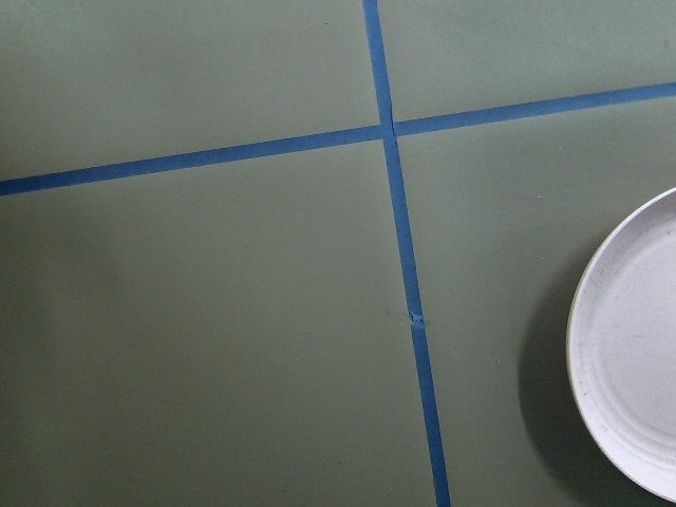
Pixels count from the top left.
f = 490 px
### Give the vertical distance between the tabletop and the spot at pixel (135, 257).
Its height is 0.0 cm.

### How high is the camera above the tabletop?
It's 34.6 cm up.

